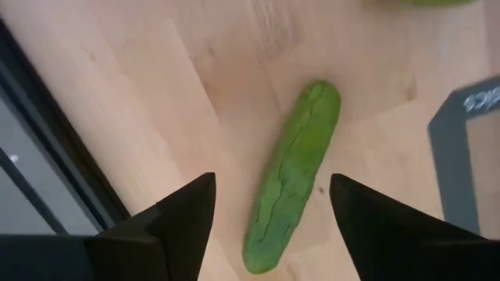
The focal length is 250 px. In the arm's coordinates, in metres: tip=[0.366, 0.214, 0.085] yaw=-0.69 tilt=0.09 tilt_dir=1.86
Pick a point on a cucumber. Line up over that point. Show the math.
Cucumber: pixel (291, 176)
Spot straight below the gripper: (274, 134)
Error right in the image ≈ 0.012 m
Error up in the image ≈ -0.020 m
Image right, in the arm's axes = (cos(yaw), sin(yaw)) = (cos(-0.69), sin(-0.69)) = (0.771, -0.637)
Image up, in the arm's axes = (-sin(yaw), cos(yaw)) = (0.637, 0.771)
Move = error right · image right + error up · image up = 0.012 · (0.771, -0.637) + (-0.020) · (0.637, 0.771) = (-0.003, -0.023) m
Target = tip + move = (0.366, 0.214) + (-0.003, -0.023) = (0.363, 0.191) m
Length of the move = √((-0.003)² + (-0.023)²) = 0.023 m
Already lined up (within 0.02 m)? 0.023 ≥ 0.02, so no
